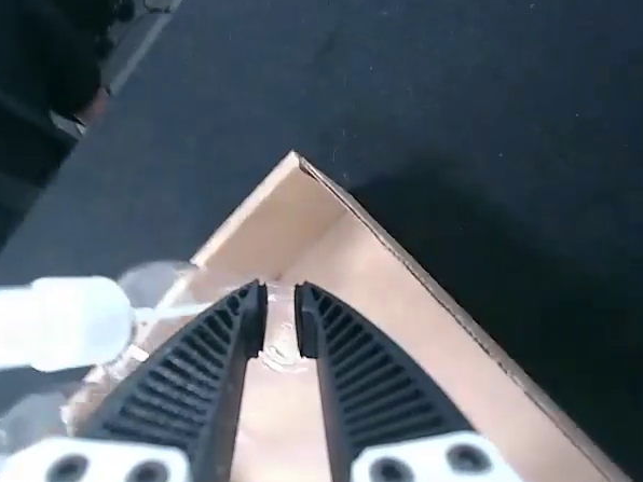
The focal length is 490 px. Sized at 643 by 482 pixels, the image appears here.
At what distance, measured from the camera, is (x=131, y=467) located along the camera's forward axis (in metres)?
0.074

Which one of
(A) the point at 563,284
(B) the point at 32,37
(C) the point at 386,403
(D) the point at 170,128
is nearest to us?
(C) the point at 386,403

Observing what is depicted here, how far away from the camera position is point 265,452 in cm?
21.5

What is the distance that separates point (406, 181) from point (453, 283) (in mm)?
46

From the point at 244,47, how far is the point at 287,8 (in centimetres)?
2.9

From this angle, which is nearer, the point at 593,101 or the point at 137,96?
the point at 593,101

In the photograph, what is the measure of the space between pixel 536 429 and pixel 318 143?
14.2 centimetres

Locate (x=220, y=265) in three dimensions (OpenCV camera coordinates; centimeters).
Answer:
(-3.9, 1.0, 19.0)

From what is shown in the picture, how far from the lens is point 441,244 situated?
0.195m

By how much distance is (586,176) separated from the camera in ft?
0.582

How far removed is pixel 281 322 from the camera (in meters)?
0.218

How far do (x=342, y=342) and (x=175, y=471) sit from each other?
4.7 centimetres

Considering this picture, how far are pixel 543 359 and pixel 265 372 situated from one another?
0.113 meters

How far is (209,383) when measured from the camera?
0.096 m

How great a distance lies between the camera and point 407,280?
0.199 meters

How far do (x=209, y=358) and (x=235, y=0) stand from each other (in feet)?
0.709

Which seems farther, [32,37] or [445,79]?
[32,37]

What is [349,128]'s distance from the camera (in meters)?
0.218

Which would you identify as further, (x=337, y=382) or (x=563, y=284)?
(x=563, y=284)

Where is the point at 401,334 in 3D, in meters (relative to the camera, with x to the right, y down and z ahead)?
(0.032, 0.037, 0.197)

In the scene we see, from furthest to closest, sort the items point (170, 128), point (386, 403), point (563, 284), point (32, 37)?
point (32, 37), point (170, 128), point (563, 284), point (386, 403)

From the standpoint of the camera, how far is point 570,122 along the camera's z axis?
0.182 m

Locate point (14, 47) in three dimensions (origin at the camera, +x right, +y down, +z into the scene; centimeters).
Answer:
(-37.6, -23.7, 59.1)
